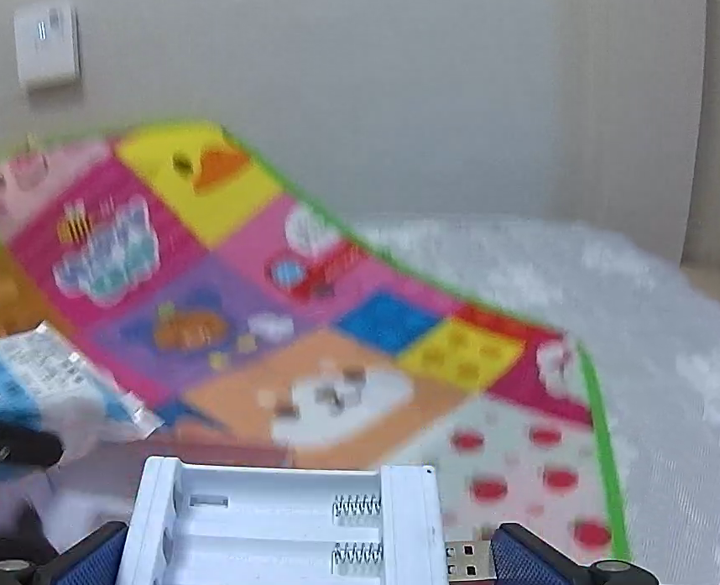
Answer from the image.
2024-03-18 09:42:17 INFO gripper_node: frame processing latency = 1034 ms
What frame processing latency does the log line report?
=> The reported frame processing latency is 1034 ms.
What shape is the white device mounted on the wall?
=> It is roughly rectangular.
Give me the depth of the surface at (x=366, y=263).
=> 0.777 m
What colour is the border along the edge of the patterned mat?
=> The border is green.
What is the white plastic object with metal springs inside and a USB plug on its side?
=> A USB battery charger
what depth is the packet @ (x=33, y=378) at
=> 0.264 m
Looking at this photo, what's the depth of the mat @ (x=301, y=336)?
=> 0.667 m
